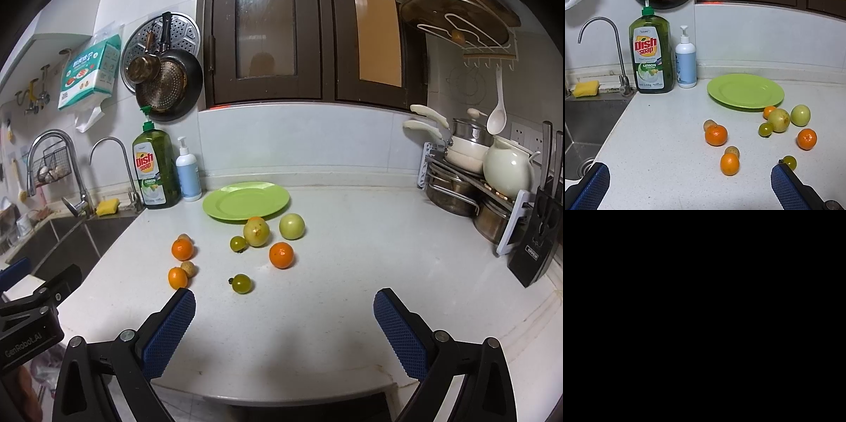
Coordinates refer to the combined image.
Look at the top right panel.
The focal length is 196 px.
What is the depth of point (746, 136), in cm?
38.7
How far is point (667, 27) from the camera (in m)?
0.498
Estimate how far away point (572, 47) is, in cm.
63.4
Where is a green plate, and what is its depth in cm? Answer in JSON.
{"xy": [745, 91], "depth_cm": 55.3}
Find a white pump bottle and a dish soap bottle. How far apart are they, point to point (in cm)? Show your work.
White pump bottle: pixel (685, 61), depth: about 54.9 cm
Dish soap bottle: pixel (650, 52), depth: about 50.5 cm
Offset in the image plane: about 9.5 cm
Depth offset = 54.9 - 50.5 = 4.4 cm
Distance = sqrt(offset in the image plane^2 + depth offset^2) = sqrt(9.5^2 + 4.4^2) = 10.5 cm
